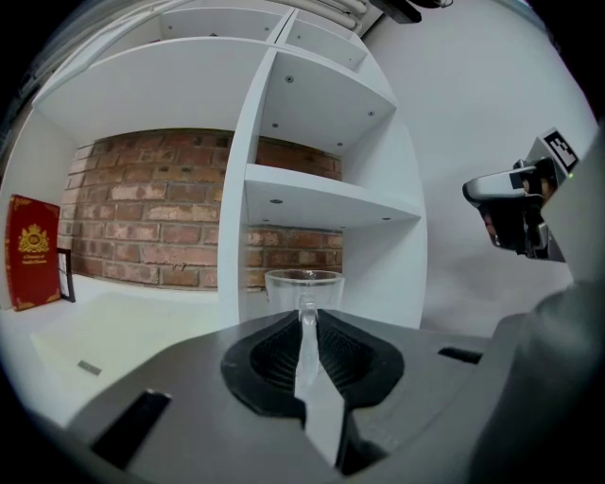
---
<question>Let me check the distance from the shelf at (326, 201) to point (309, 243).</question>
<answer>Around 31.5 centimeters</answer>
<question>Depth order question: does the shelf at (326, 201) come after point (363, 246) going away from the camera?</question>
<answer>Nope</answer>
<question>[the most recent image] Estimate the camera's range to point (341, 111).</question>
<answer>Around 24.5 centimeters</answer>
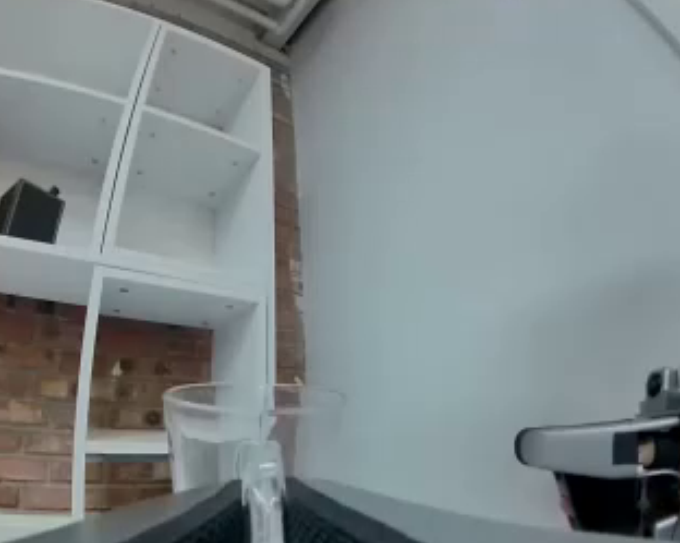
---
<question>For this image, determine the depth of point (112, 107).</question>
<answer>Around 49.5 centimeters</answer>
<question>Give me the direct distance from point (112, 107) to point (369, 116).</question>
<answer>Around 76.2 centimeters</answer>
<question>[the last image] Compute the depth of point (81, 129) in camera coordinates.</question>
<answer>Around 50.9 centimeters</answer>
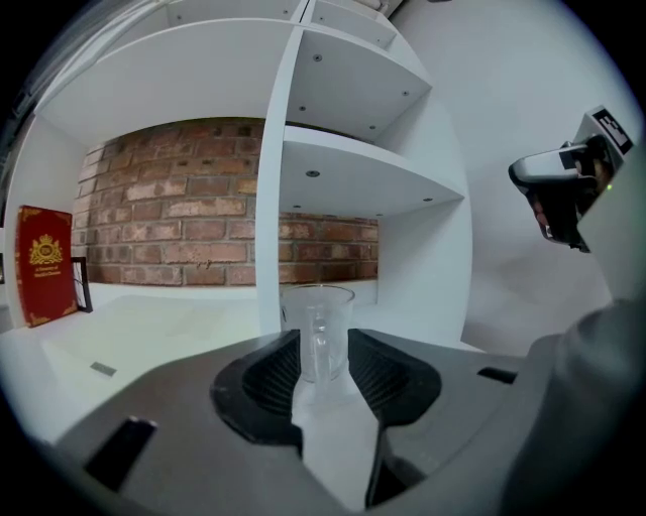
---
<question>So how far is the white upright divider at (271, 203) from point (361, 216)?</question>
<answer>Around 29.5 centimeters</answer>
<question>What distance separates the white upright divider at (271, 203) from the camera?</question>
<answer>Around 9.6 centimeters</answer>
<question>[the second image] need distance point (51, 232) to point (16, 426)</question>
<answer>Around 41.7 centimeters</answer>
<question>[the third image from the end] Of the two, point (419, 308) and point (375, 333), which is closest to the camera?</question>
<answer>Point (375, 333)</answer>
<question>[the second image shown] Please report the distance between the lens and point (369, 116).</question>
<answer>Around 104.1 centimeters</answer>
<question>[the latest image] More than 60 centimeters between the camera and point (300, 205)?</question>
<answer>Nope</answer>
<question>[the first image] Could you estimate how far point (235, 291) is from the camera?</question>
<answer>Around 9.8 centimeters</answer>
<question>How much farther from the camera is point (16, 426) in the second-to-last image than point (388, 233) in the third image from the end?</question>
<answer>14.4 centimeters</answer>
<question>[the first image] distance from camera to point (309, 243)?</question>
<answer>Around 47.0 centimeters</answer>
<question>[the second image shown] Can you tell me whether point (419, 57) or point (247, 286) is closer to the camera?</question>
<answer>Point (247, 286)</answer>
